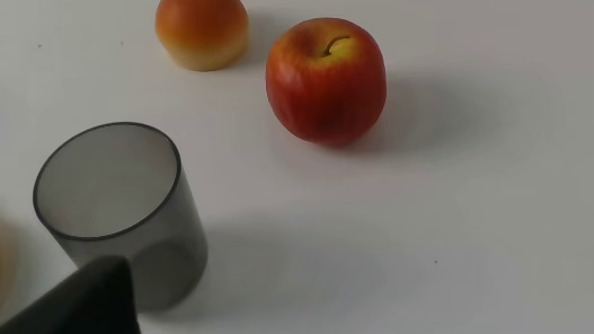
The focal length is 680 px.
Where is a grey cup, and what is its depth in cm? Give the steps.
Position in the image: (118, 208)
Opposite edges: (71, 138), (194, 288)
Size in pixels = √((194 - 71)² + (288 - 138)²) = 194 px
True size ≈ 11.0 cm
Depth = focal length · true size / size in pixels = 680 · 11.0 / 194 = 38.6 cm
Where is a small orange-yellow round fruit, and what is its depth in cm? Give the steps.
Position in the image: (201, 24)
Opposite edges: (154, 25), (248, 25)
Size in pixels = 248 - 154 = 94 px
True size ≈ 6.7 cm
Depth = focal length · true size / size in pixels = 680 · 6.7 / 94 = 48.5 cm
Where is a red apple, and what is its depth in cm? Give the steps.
Position in the image: (327, 82)
Opposite edges: (326, 18), (326, 146)
Size in pixels = 146 - 18 = 128 px
True size ≈ 8.3 cm
Depth = focal length · true size / size in pixels = 680 · 8.3 / 128 = 44.1 cm
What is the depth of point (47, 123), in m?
0.482
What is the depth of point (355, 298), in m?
0.389
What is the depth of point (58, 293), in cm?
10.1
